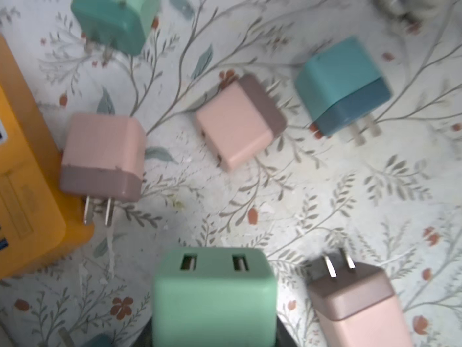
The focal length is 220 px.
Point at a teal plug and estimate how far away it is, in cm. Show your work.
Location: (213, 322)
Opposite edges: (152, 321), (276, 320)
Size in the image = sqrt((276 - 152)^2 + (321 - 320)^2) = 124 px
Real size: about 3.9 cm
Distance from the camera = focal length * real size / size in the image = 220 * 3.9 / 124 = 6.9 cm
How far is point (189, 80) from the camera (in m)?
0.162
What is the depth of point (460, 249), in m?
0.157
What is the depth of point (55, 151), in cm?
14.6
